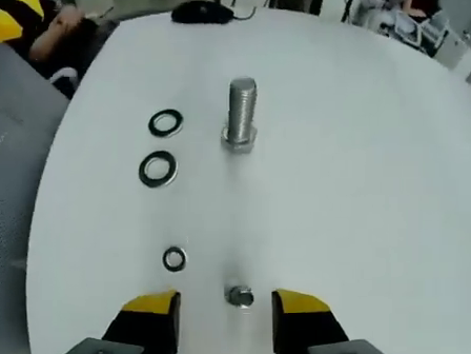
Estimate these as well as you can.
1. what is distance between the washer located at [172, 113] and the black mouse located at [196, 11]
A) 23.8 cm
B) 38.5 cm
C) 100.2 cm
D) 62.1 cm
A
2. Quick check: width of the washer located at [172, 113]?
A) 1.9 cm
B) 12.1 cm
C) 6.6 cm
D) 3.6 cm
D
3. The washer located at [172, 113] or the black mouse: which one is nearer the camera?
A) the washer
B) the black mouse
A
